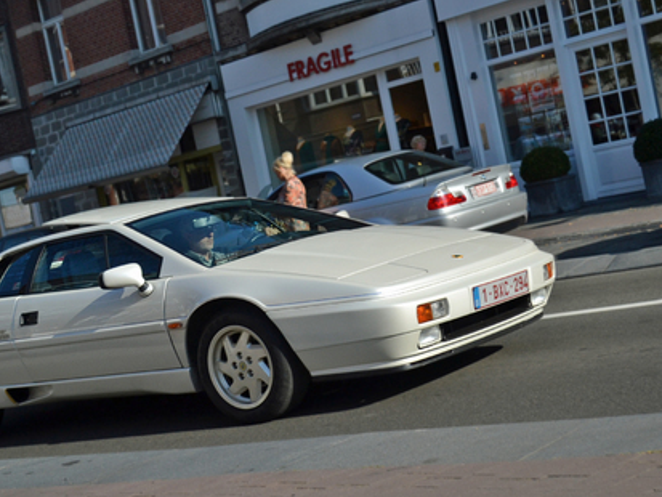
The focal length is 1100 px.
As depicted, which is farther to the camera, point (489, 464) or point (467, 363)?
point (467, 363)

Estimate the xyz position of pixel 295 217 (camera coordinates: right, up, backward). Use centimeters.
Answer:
(-26, 23, -799)

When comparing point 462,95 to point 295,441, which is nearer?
point 295,441

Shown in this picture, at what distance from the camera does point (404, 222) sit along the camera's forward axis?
1259 cm

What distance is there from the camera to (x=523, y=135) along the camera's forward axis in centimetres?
1837

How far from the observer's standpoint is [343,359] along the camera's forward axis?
21.2ft

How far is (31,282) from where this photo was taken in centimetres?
793

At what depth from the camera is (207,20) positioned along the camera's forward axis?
2191cm

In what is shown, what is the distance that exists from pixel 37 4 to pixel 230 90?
6737 mm

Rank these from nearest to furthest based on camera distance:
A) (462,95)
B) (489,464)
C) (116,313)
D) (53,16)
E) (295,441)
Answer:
1. (489,464)
2. (295,441)
3. (116,313)
4. (462,95)
5. (53,16)

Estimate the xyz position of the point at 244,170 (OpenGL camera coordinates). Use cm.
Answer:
(-174, 156, -2214)

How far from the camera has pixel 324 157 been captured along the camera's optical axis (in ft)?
69.4

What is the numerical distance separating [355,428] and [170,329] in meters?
1.43

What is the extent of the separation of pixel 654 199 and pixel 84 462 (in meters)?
10.4

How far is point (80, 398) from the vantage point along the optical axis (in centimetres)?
772

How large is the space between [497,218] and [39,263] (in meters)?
6.24

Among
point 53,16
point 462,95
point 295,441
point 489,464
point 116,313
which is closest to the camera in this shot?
point 489,464

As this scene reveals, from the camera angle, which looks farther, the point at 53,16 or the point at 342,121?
the point at 53,16

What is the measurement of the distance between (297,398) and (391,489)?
2.11 metres

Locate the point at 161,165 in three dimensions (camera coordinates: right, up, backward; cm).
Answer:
(-341, 166, -2213)

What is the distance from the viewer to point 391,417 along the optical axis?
6.44 m

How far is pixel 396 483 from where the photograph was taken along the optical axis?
4786 mm

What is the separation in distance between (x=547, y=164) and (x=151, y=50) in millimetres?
10273
